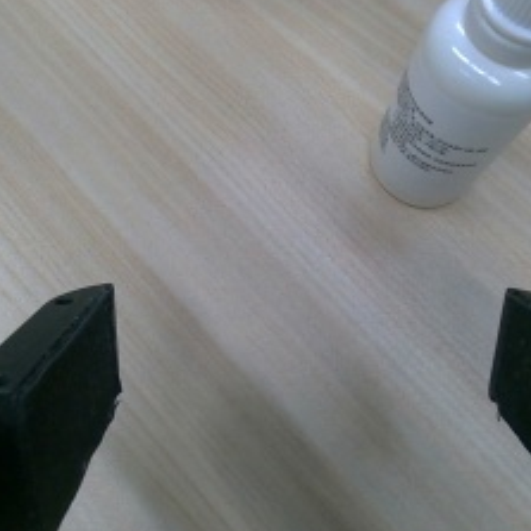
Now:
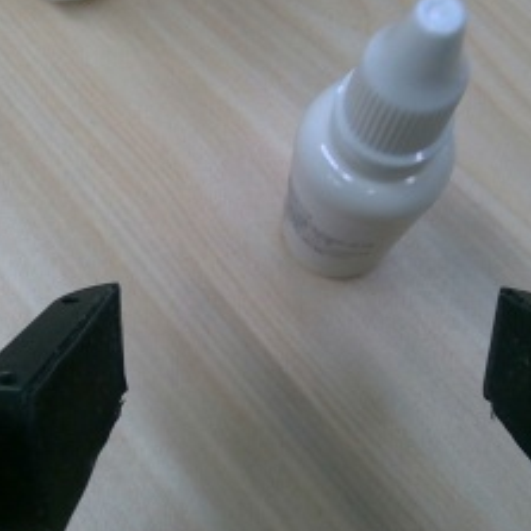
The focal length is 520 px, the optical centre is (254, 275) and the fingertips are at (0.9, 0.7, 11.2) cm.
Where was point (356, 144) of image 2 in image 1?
[500, 19]
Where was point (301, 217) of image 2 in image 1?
[417, 127]
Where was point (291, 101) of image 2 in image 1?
[366, 53]
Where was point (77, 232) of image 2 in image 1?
[172, 171]
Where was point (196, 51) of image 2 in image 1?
[271, 8]
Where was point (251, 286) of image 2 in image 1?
[345, 218]
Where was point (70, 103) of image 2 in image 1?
[154, 55]
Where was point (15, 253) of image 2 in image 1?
[112, 193]
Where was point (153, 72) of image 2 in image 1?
[233, 27]
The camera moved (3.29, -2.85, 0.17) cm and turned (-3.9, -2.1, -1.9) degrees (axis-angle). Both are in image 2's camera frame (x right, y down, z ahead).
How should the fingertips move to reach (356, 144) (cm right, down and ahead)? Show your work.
In image 1: (500, 19)
Lens distortion: small
With the camera's turn undone = (500, 19) rotated by (3.9, 2.1, 1.9) degrees = (543, -23)
Disparity in x = 543 - 356 = 187 px
Pixels from centre = 543 - 254 = 289 px
Depth = (focal length * move right - pixels from centre * move ahead) / disparity = (520 * 3.29 - 289 * 0.17) / 187 = (1710.8 - 49.13) / 187 = 1661.67 / 187 = 8.9 cm
Right of the camera = (x - centre x) * depth / focal length = (356 - 254) * 8.9 / 520 = 1.7 cm
Down from the camera = (y - centre y) * depth / focal length = (144 - 275) * 8.9 / 520 = -2.2 cm
From the fingertips = (right, down, depth) - fingertips = (1.7, -2.2, 8.9) - (0.9, 0.7, 11.2) = (0.8, -2.9, -2.3) cm
Is that point where the fingertips would close? no
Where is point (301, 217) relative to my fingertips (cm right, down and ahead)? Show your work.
In image 1: (417, 127)
Lens distortion: small
With the camera's turn undone = (417, 127) rotated by (3.9, 2.1, 1.9) degrees = (448, 92)
Disparity in x = 448 - 301 = 147 px
Pixels from centre = 448 - 254 = 194 px
Depth = (focal length * move right - pixels from centre * move ahead) / disparity = (520 * 3.29 - 194 * 0.17) / 147 = (1710.8 - 32.98) / 147 = 1677.82 / 147 = 11.4 cm
Right of the camera = (x - centre x) * depth / focal length = (301 - 254) * 11.4 / 520 = 1.0 cm
Down from the camera = (y - centre y) * depth / focal length = (217 - 275) * 11.4 / 520 = -1.3 cm
From the fingertips = (right, down, depth) - fingertips = (1.0, -1.3, 11.4) - (0.9, 0.7, 11.2) = (0.1, -2.0, 0.2) cm
Is that point where the fingertips would close? maybe
